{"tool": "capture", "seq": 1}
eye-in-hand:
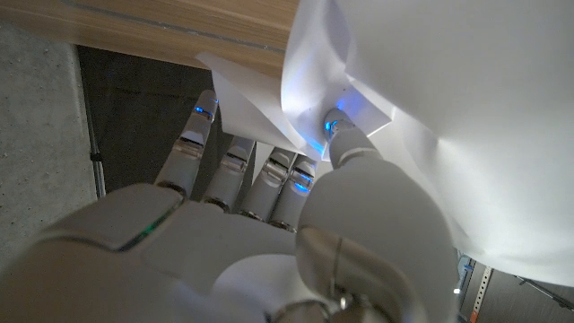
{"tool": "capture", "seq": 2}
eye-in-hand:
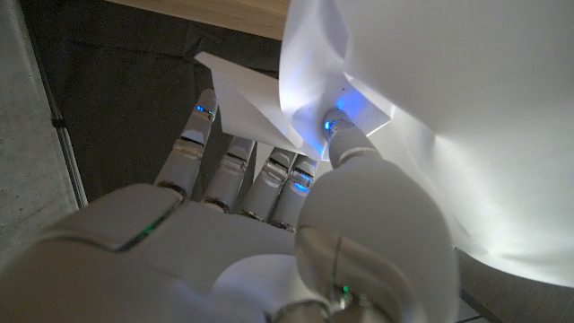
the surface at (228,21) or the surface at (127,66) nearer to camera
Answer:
In this photo, of the surface at (228,21) and the surface at (127,66), the one closer to the camera is the surface at (228,21).
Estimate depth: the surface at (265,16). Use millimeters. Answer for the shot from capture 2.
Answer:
The z-distance from the camera to the surface at (265,16) is 418 mm.
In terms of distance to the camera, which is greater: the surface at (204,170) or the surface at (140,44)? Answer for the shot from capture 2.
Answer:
Checking the surface at (204,170) against the surface at (140,44), the farther from the camera turns out to be the surface at (204,170).
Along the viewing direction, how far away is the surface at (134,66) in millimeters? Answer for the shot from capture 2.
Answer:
The estimated depth of the surface at (134,66) from the camera is 578 mm.
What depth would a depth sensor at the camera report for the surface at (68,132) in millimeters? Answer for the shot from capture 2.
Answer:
The surface at (68,132) appears at a camera distance of 612 mm.
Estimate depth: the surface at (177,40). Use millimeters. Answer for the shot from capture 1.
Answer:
The distance from the camera to the surface at (177,40) is 362 mm.
